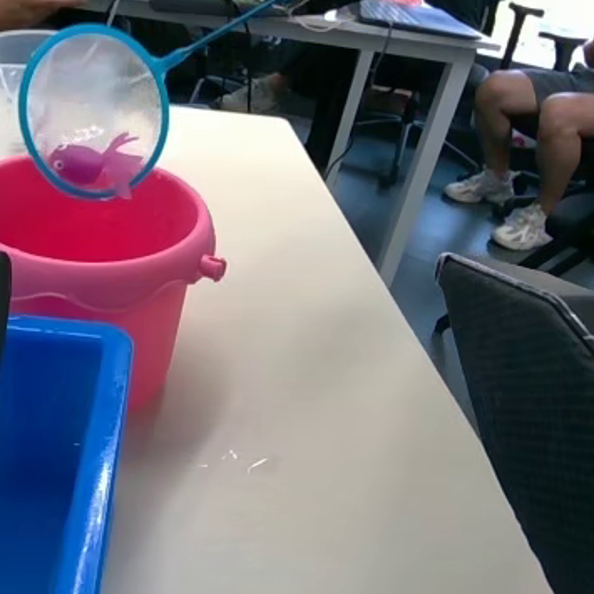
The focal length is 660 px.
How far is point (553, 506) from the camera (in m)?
0.073
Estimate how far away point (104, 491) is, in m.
0.180
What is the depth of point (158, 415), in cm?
31.8
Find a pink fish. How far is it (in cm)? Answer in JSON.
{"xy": [86, 168], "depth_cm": 30.3}
